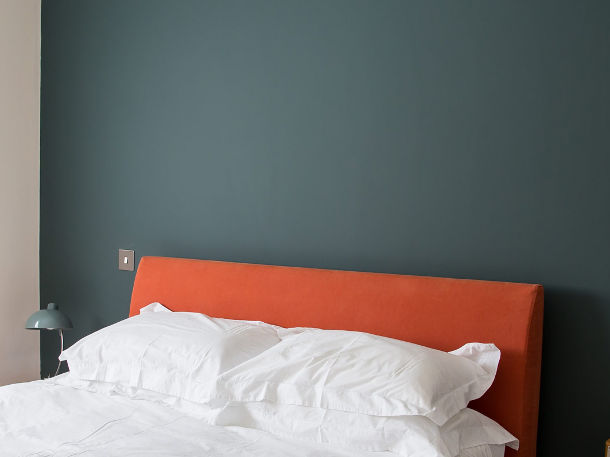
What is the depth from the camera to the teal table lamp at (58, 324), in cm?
421.5
